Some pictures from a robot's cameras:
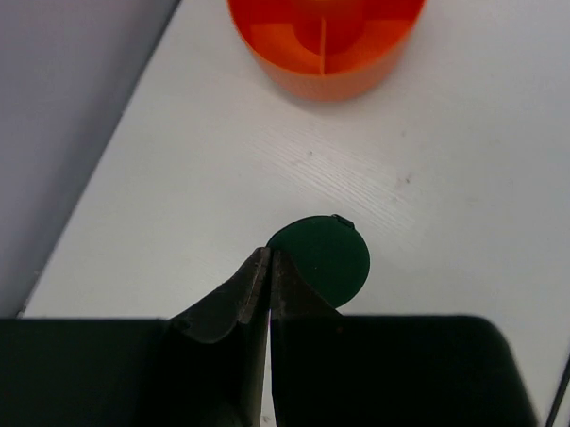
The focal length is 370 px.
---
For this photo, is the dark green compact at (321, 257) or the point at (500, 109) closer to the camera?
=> the dark green compact at (321, 257)
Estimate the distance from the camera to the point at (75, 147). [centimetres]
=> approx. 39.0 cm
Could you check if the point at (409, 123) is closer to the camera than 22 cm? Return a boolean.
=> false
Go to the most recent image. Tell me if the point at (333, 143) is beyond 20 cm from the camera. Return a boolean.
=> true
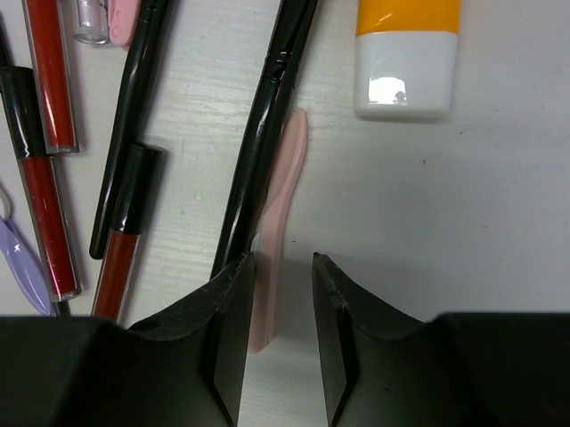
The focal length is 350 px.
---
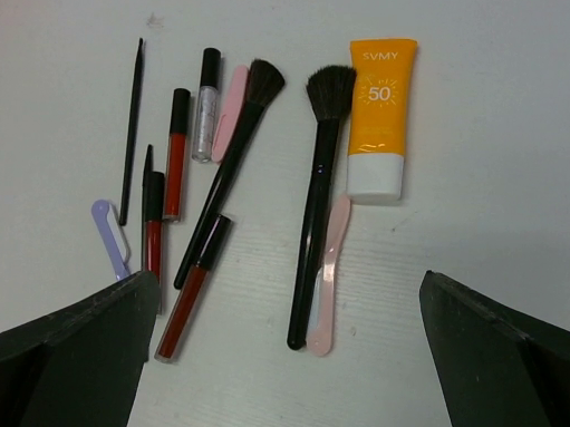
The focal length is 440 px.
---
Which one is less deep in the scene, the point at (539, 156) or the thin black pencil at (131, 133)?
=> the point at (539, 156)
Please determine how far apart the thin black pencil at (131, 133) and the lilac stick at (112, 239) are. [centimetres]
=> approx. 8.5 cm
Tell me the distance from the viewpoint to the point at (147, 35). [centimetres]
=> approx. 37.2 cm
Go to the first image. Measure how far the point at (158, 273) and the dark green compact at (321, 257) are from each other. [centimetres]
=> approx. 27.5 cm
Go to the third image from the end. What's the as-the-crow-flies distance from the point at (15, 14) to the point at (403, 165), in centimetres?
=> approx. 34.0 cm
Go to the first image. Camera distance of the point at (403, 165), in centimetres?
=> approx. 34.5 cm
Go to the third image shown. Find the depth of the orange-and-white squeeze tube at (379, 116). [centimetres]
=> approx. 27.7 cm
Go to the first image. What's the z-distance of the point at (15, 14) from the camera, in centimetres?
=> approx. 28.0 cm
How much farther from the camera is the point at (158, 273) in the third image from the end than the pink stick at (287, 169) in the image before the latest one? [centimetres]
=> 23.5 cm
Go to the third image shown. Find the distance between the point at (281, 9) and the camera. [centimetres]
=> approx. 34.1 cm
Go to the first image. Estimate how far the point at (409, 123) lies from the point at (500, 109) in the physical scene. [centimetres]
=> approx. 8.1 cm
